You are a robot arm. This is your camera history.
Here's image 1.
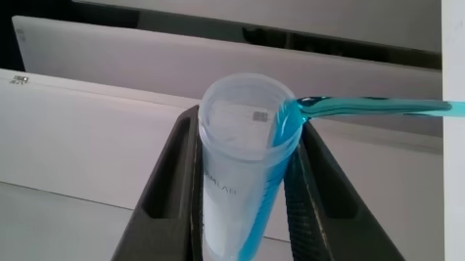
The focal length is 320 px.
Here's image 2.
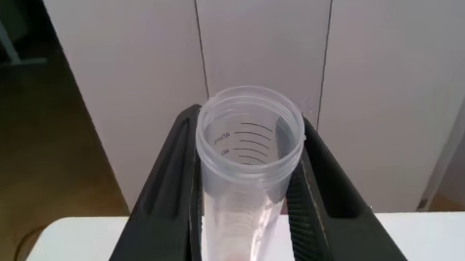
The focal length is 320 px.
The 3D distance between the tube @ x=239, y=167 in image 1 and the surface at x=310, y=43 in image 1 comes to 1426 mm.
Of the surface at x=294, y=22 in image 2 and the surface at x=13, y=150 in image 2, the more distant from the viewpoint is the surface at x=13, y=150 in image 2.
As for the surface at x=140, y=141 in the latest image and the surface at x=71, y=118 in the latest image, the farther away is the surface at x=71, y=118 in the latest image.
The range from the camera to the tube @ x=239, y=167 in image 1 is 100 mm.
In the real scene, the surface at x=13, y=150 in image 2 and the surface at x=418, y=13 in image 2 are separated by 2107 mm, point to point.
